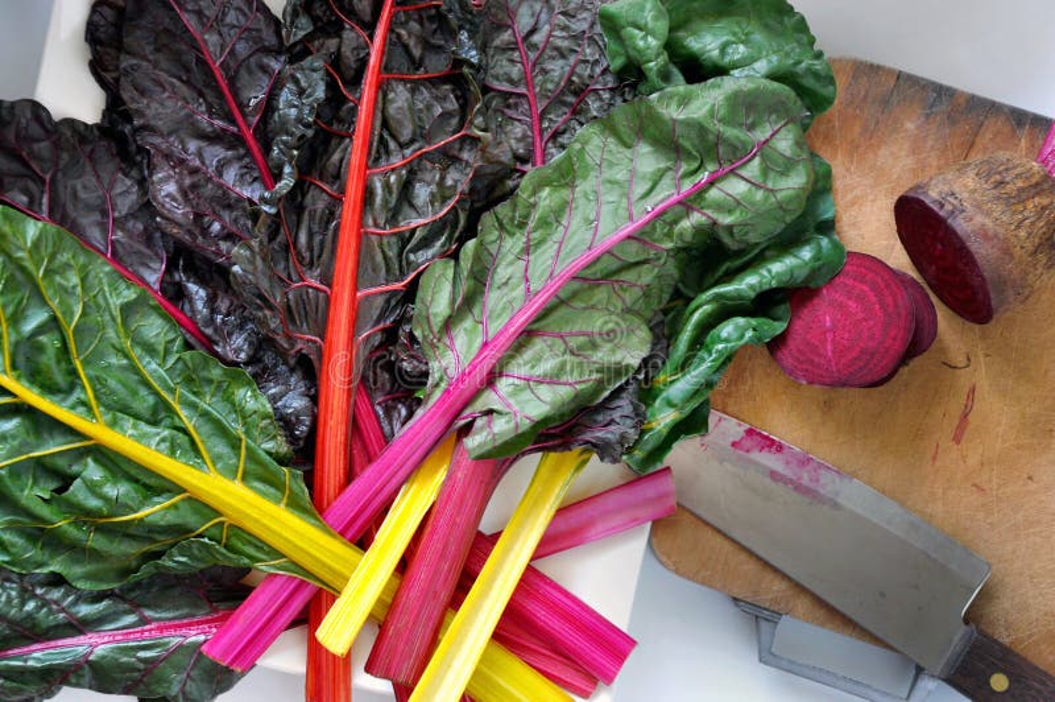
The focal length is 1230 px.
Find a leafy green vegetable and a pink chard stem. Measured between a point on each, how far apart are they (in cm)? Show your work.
Leafy green vegetable: pixel (604, 248), depth ≈ 56.2 cm
Pink chard stem: pixel (433, 570), depth ≈ 59.0 cm
Difference across the image ≈ 17.2 cm
Depth difference = 59.0 - 56.2 = 2.8 cm
Distance = √(difference across the image² + depth difference²) = √(17.2² + 2.8²) = 17.4 cm
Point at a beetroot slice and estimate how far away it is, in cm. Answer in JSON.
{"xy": [848, 327], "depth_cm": 60.1}
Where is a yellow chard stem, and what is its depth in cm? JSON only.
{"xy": [384, 553], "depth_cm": 58.9}
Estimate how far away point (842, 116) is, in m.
0.651
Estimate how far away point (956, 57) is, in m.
0.726
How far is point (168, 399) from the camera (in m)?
0.565
